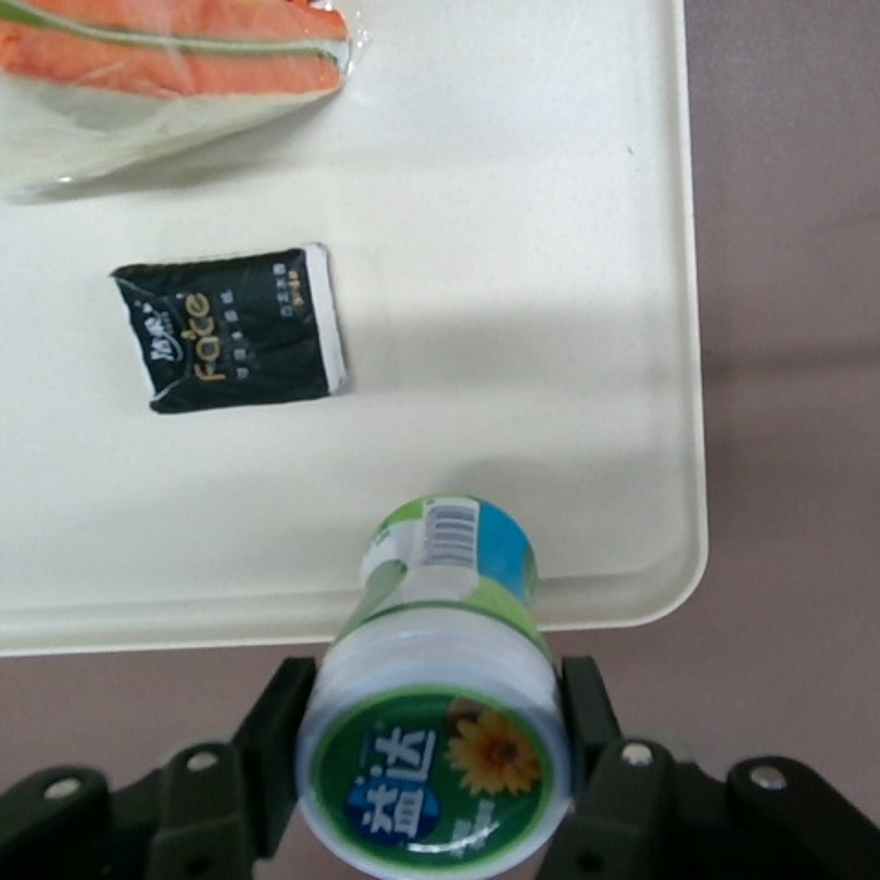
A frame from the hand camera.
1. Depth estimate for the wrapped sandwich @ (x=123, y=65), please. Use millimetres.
171 millimetres
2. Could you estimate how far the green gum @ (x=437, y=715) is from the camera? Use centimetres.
13.1 centimetres
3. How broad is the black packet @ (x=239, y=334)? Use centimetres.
7.2 centimetres
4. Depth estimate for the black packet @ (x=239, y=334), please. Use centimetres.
24.9 centimetres
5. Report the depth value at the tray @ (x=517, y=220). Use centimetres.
25.5 centimetres
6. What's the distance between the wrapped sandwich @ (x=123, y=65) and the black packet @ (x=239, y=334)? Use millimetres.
95 millimetres
